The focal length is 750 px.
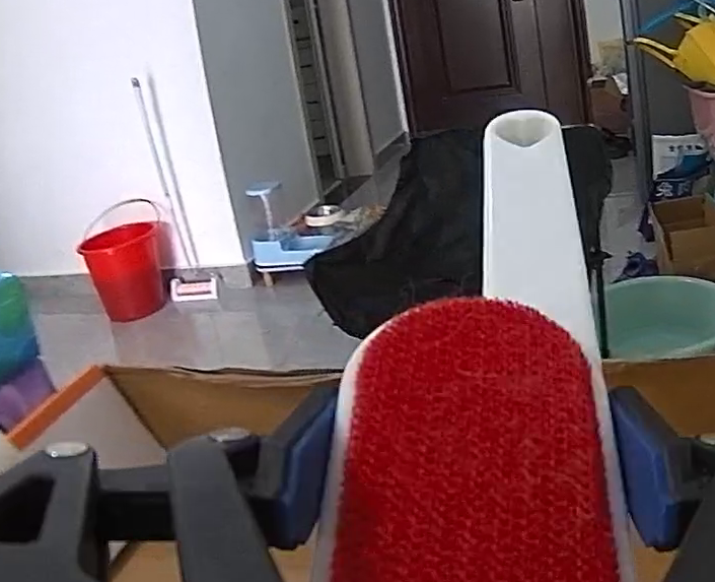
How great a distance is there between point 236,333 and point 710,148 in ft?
5.44

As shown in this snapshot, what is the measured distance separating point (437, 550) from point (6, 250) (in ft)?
11.20

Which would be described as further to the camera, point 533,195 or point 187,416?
point 187,416

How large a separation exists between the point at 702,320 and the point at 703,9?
1058 mm

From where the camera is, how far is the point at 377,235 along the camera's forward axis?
1.53 metres

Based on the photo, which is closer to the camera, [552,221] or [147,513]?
[147,513]

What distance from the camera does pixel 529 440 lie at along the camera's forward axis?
114 mm

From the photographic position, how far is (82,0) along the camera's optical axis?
2.52m

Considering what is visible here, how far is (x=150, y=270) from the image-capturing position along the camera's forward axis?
2722mm

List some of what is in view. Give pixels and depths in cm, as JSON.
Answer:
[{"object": "lint brush", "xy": [475, 457], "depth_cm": 11.2}]

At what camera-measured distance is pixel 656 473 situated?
0.10 m

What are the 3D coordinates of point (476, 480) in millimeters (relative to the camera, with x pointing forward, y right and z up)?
(109, 17, -28)

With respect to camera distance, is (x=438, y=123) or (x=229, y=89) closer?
(x=229, y=89)

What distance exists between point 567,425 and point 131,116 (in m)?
2.75

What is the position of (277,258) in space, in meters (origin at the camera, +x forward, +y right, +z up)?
(2.704, -0.288, 0.113)

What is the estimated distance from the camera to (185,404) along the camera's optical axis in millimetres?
346

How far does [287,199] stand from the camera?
3.09 meters

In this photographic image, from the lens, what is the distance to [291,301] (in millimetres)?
2584
